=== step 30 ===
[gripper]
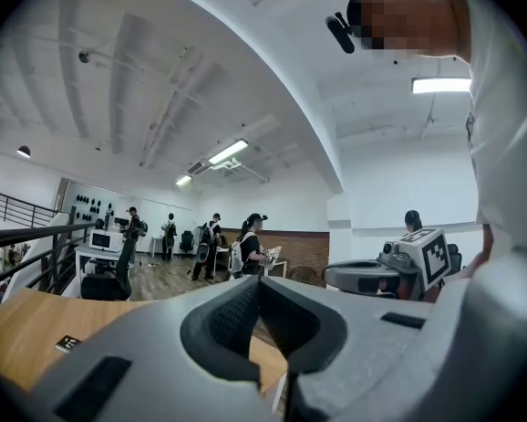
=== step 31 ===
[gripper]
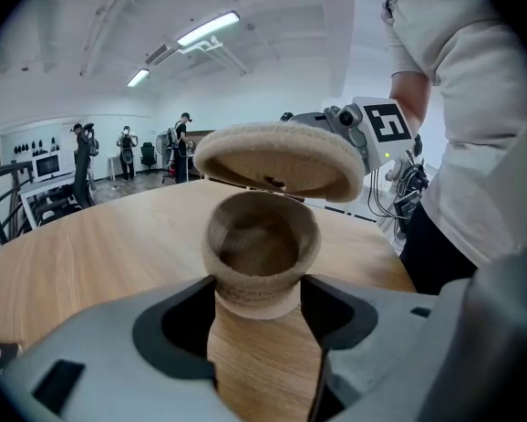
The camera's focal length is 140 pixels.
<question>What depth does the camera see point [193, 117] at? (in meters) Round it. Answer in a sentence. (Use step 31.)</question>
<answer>Point [193, 117] appears at a camera distance of 3.2 m.</answer>
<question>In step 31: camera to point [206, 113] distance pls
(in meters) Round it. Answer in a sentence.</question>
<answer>Point [206, 113] appears at a camera distance of 3.1 m.</answer>
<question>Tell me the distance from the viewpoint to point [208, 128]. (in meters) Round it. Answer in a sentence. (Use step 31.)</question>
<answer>Point [208, 128] has a depth from the camera of 3.2 m.</answer>
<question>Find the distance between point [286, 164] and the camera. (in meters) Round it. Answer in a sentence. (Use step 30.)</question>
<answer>The distance between the lens and point [286, 164] is 3.5 m.</answer>
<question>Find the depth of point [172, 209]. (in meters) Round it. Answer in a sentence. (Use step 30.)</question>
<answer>In camera coordinates, point [172, 209] has a depth of 5.2 m.</answer>
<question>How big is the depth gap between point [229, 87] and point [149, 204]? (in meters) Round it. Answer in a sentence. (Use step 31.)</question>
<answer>The distance from the camera to point [229, 87] exceeds that to point [149, 204] by 2.3 m.</answer>
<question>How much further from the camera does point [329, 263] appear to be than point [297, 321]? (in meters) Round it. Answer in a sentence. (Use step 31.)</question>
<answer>The distance from the camera to point [329, 263] exceeds that to point [297, 321] by 0.1 m.</answer>
